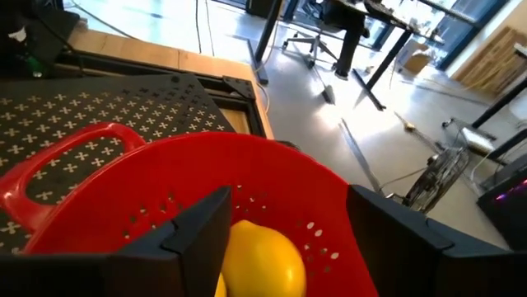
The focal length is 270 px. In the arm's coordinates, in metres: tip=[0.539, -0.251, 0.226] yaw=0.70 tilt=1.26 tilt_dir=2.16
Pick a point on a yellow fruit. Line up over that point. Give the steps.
Yellow fruit: at (262, 260)
Where the gripper would land: (264, 241)
Error right in the image ≈ -0.001 m
Error up in the image ≈ -0.010 m
Image right, in the arm's axes = (cos(yaw), sin(yaw)) = (cos(0.70), sin(0.70)) = (0.765, 0.644)
Image up, in the arm's axes = (-sin(yaw), cos(yaw)) = (-0.644, 0.765)
Move = error right · image right + error up · image up = -0.001 · (0.765, 0.644) + (-0.010) · (-0.644, 0.765) = (0.006, -0.008) m
Goal = tip + move = (0.539, -0.251) + (0.006, -0.008) = (0.545, -0.259) m
Distance to move = √(0.006² + (-0.008)²) = 0.010 m
Lined up before moving (within 0.02 m)? 0.010 < 0.02, so yes
